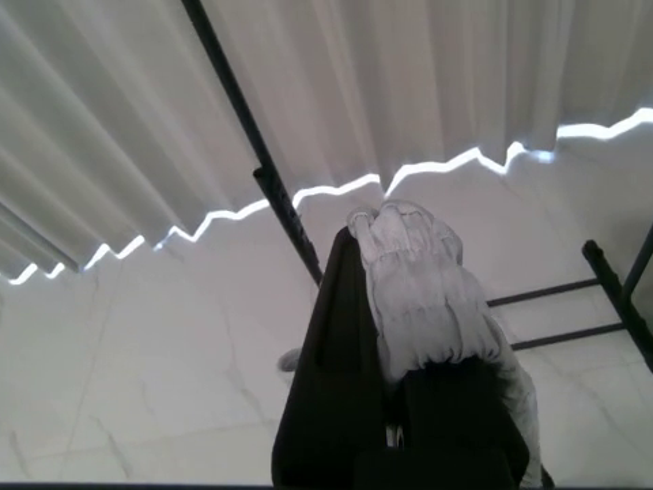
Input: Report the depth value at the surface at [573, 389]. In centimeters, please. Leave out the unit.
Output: 106.1
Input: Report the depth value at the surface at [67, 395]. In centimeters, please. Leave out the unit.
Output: 146.2
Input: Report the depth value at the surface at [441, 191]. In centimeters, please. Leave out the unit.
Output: 154.9
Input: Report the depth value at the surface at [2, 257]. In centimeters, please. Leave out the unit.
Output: 178.4
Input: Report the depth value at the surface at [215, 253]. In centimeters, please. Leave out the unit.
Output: 165.8
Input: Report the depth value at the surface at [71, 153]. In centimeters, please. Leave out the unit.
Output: 143.6
